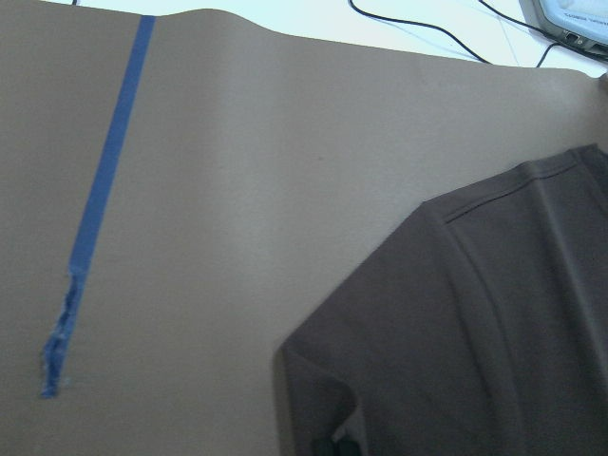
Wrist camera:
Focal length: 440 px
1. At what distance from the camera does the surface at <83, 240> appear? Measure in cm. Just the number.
22.1
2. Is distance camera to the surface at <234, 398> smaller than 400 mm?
Yes.
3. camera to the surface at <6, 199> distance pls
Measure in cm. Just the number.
22.5
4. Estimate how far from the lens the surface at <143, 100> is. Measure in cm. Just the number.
27.5
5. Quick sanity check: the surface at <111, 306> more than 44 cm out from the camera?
No.
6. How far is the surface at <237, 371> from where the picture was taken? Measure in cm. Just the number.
20.2
